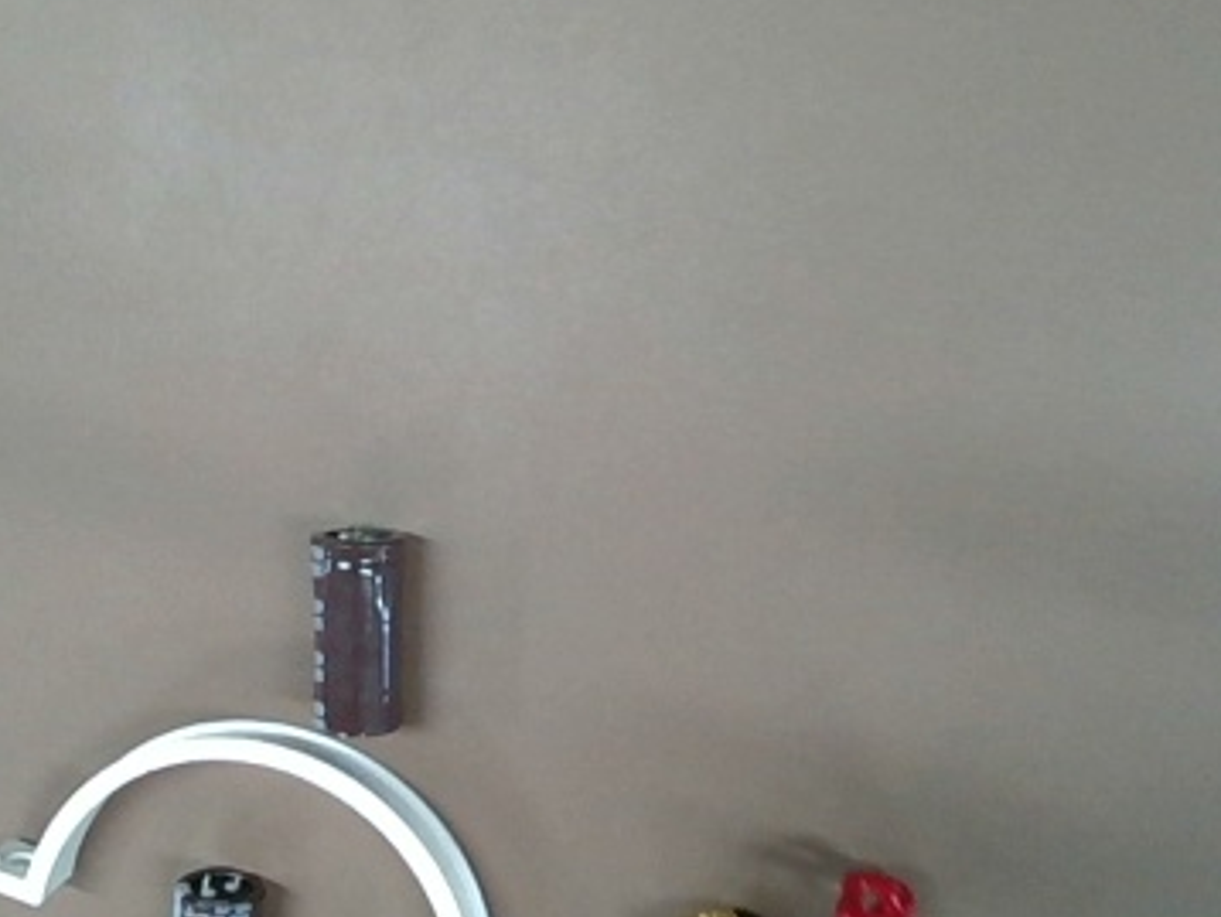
**Question:** So how long's the dark cylindrical capacitor @ (352, 560) in inches?
**Answer:** about 2.5 in

**Question:** How broad is the dark cylindrical capacitor @ (352, 560) in inches?
**Answer:** about 1.0 in

**Question:** Give me the range from the camera to the dark cylindrical capacitor @ (352, 560). (Unit: inches)
**Answer:** about 15.8 in

